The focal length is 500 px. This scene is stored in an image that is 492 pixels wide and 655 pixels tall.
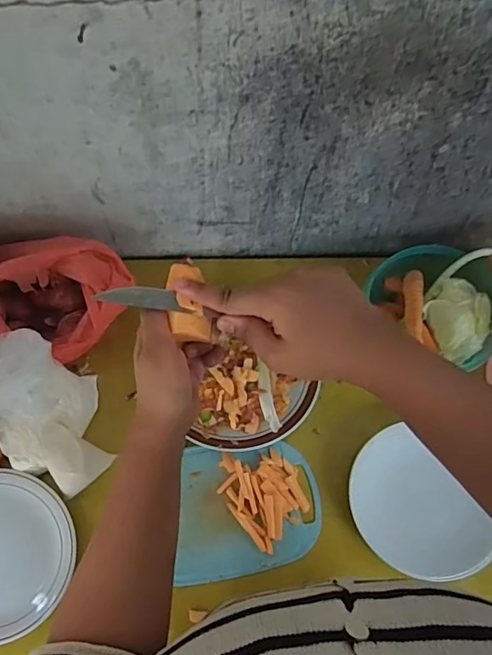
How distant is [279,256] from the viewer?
0.845 m

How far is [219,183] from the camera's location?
2.336ft

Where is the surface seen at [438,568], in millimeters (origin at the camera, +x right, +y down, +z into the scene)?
(228, 292, 566)

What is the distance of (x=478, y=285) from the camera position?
756 millimetres

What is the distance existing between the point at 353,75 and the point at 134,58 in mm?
221

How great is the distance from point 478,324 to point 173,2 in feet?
1.632

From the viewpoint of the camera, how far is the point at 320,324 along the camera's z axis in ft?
1.221

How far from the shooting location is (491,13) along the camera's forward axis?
552mm

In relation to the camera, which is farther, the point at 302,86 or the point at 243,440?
the point at 243,440

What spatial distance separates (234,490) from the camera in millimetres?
651

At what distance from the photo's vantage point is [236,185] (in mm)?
716

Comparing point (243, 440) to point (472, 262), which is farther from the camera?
point (472, 262)

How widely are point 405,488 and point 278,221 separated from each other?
41.6cm

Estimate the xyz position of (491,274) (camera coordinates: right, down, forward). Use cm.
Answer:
(33.2, -5.5, 75.5)

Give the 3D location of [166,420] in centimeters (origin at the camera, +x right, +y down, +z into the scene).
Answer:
(-6.3, 7.7, 38.2)

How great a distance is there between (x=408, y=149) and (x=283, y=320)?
39.8cm

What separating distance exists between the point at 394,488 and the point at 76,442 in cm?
41.0

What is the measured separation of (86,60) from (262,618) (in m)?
0.533

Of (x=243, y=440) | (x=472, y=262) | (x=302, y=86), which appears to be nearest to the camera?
(x=302, y=86)

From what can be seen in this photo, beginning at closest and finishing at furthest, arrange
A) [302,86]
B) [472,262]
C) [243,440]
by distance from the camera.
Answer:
1. [302,86]
2. [243,440]
3. [472,262]

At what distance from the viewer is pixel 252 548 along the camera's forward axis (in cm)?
62.0

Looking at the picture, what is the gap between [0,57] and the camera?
0.541 metres
